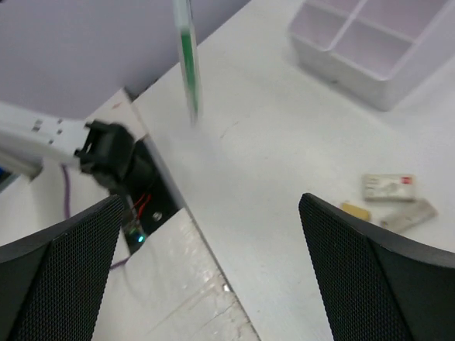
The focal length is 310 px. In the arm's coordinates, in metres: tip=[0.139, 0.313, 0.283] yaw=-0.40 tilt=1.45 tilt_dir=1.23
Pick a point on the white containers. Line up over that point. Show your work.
White containers: pixel (377, 39)
Spot straight below the gripper: (321, 285)
Offset right in the picture ~ 0.138 m
Offset up in the picture ~ 0.275 m
Picture right, in the arm's axes = (cos(yaw), sin(yaw)) = (cos(-0.40), sin(-0.40)) = (0.921, -0.389)
Picture up, in the arm's axes = (-sin(yaw), cos(yaw)) = (0.389, 0.921)
Move = offset right * picture right + offset up * picture up = 0.138 * (0.921, -0.389) + 0.275 * (0.389, 0.921) = (0.234, 0.200) m
Target = tip + move = (0.139, 0.313) + (0.234, 0.200) = (0.373, 0.513) m
Distance to move = sqrt(0.234**2 + 0.200**2) = 0.308 m
Lined up to begin with (within 0.02 m)? 0.308 >= 0.02, so no
